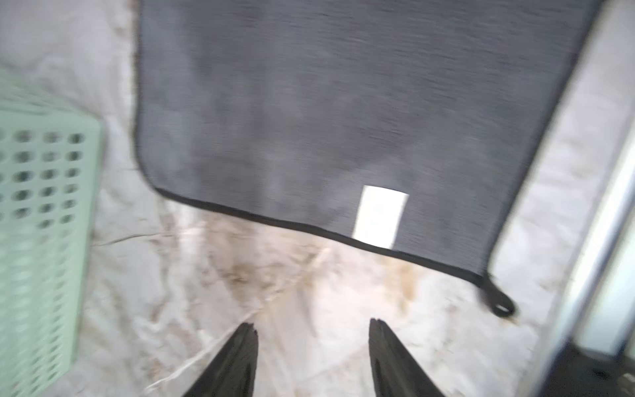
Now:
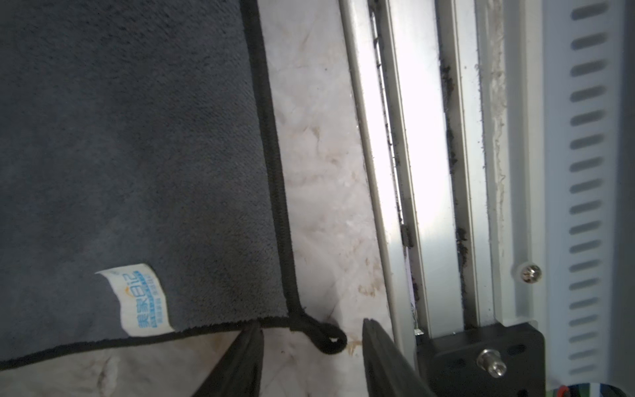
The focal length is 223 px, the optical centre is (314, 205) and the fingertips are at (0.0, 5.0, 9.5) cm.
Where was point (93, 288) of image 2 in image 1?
[351, 196]
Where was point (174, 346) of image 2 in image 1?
[372, 258]
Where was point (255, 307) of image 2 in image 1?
[457, 257]
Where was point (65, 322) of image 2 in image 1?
[318, 209]
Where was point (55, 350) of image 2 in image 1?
[299, 225]
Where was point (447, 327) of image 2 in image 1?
[597, 345]
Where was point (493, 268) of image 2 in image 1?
out of view
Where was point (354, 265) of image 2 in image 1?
[545, 261]
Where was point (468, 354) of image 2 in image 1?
[614, 373]
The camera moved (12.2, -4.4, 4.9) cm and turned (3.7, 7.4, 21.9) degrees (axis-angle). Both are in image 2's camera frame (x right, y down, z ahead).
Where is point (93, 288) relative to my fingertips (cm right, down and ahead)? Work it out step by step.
In image 1: (351, 196)
Lens distortion: small
With the camera's turn undone = (351, 196) rotated by (-3.7, -7.4, -21.9) degrees = (319, 203)
Disparity in x = 319 - 93 = 226 px
Pixels from centre = 319 - 314 = 5 px
Depth = (focal length * move right - pixels from centre * move ahead) / disparity = (223 * 12.2 - 5 * 4.9) / 226 = (2720.6 - 24.5) / 226 = 2696.1 / 226 = 11.9 cm
Right of the camera: about -11.9 cm
Down from the camera: about 4.2 cm
From the fingertips = (right, down, depth) - fingertips = (-11.9, 4.2, 11.9) - (0.0, 5.0, 9.5) = (-11.9, -0.8, 2.4) cm
Would the fingertips close on that exact spot? no
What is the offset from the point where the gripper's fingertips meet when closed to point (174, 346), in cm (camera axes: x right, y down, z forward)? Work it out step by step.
In image 1: (372, 258)
Lens distortion: small
With the camera's turn undone = (372, 258) rotated by (-3.7, -7.4, -21.9) degrees = (361, 251)
Disparity in x = 361 - 174 = 187 px
Pixels from centre = 361 - 314 = 47 px
Depth = (focal length * move right - pixels from centre * move ahead) / disparity = (223 * 12.2 - 47 * 4.9) / 187 = (2720.6 - 230.3) / 187 = 2490.3 / 187 = 13.3 cm
Right of the camera: about -8.3 cm
Down from the camera: about 7.9 cm
From the fingertips = (right, down, depth) - fingertips = (-8.3, 7.9, 13.3) - (0.0, 5.0, 9.5) = (-8.3, 2.9, 3.8) cm
Would the fingertips close on that exact spot? no
